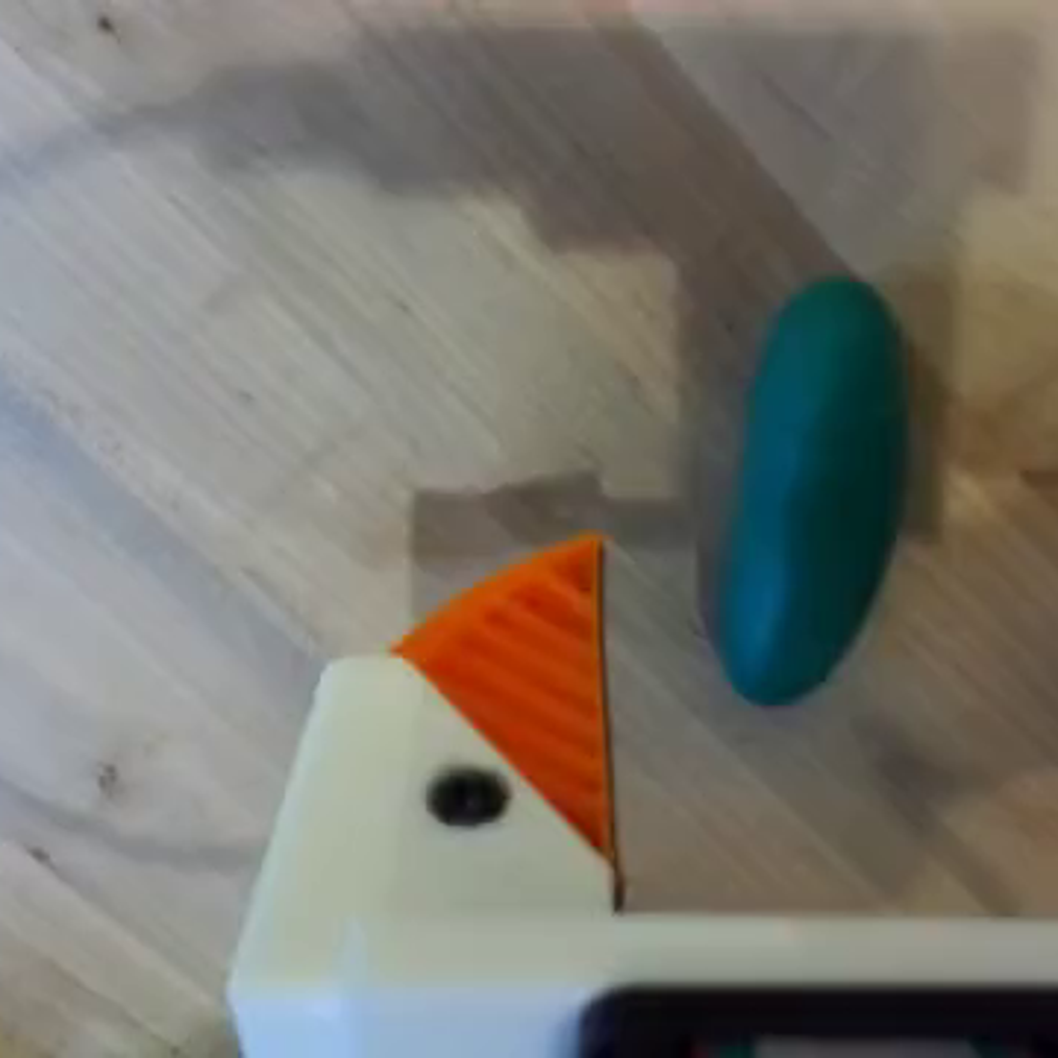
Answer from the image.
### Teleop here, how wide is the vegetable so I can set the jaws (centimeters)? Digits only.
3.3

### The vegetable — real length (centimeters)? Digits only.
8.7

### Straight-line distance, the table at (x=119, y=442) to the vegetable at (x=818, y=486) (centimeters)? Digits only.
14.5

